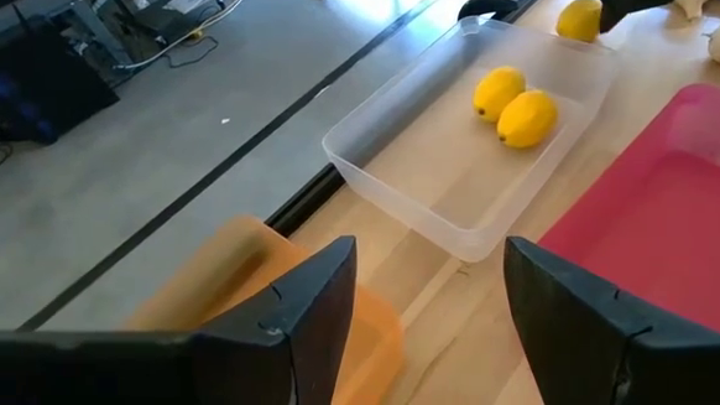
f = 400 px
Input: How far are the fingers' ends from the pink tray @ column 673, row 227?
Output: approximately 31.6cm
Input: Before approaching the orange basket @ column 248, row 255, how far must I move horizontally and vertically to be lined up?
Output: left by 14.7cm, down by 13.0cm
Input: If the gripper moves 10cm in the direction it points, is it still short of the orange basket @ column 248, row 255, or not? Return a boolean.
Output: true
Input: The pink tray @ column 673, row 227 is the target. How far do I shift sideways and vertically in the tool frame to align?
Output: right by 22.2cm, down by 9.1cm
